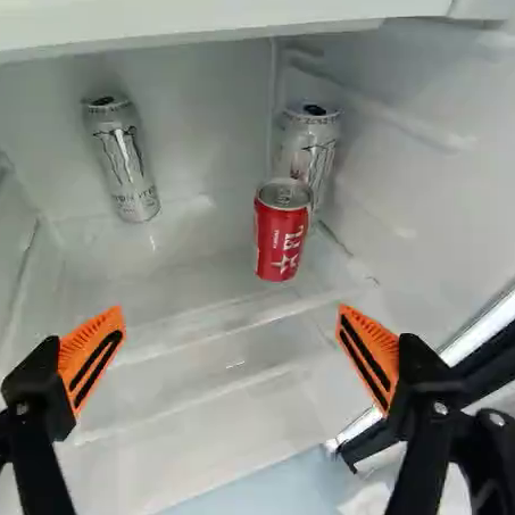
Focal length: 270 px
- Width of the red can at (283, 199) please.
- ~4.9 centimetres
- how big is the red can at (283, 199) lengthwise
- ~10.9 centimetres
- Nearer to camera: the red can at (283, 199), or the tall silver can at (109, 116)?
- The red can
